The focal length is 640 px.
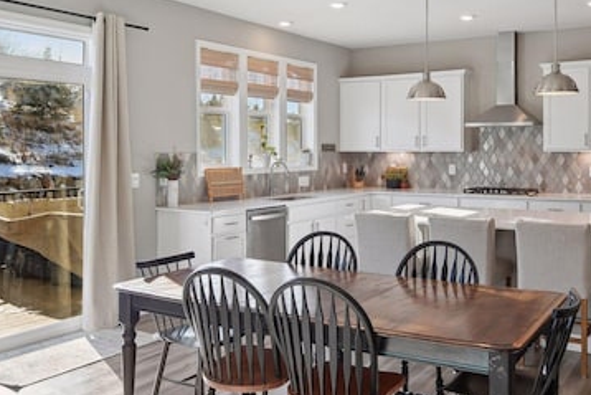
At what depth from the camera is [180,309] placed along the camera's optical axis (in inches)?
120

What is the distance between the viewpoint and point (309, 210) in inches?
256

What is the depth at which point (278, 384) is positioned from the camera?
2.74m

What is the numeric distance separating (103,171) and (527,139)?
460 centimetres

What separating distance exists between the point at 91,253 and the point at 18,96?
1.25 meters

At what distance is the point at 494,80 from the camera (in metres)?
7.23

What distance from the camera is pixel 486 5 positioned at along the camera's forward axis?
5.70 meters

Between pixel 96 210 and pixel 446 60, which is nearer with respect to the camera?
pixel 96 210

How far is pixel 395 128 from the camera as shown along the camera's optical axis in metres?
7.68

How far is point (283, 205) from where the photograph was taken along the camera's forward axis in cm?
611

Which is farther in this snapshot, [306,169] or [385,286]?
[306,169]

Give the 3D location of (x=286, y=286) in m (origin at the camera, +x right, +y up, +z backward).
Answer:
(-0.03, -0.33, -2.42)

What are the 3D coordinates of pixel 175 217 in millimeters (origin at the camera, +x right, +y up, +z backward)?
(-987, -155, -5458)

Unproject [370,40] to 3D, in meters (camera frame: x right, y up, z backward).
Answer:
(0.91, 1.90, -7.61)

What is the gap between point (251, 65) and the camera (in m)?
6.62

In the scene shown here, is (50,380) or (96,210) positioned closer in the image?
(50,380)

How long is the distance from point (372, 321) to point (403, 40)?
18.9 ft

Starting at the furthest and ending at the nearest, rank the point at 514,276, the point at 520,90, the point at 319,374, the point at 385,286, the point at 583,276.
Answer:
the point at 520,90 > the point at 514,276 > the point at 583,276 > the point at 385,286 > the point at 319,374

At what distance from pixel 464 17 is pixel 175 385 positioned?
4.40m

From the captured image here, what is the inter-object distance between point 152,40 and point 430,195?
342cm

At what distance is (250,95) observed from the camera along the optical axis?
6.63m

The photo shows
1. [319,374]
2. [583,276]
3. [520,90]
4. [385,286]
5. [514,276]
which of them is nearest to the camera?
[319,374]

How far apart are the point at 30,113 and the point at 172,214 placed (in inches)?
53.8
